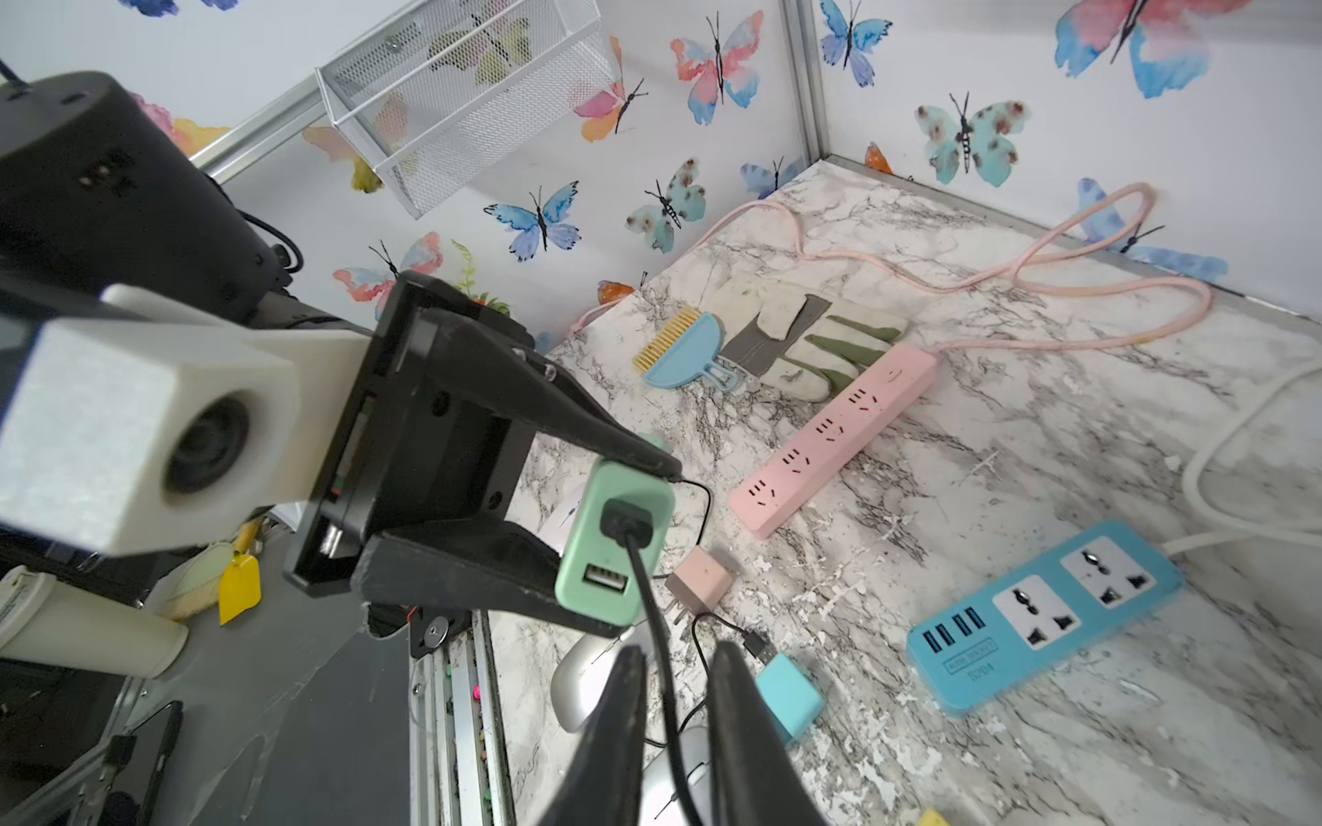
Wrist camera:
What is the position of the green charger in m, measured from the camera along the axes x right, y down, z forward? (-0.019, 0.044, 0.125)
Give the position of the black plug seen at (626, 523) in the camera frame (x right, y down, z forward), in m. (-0.010, 0.028, 0.124)
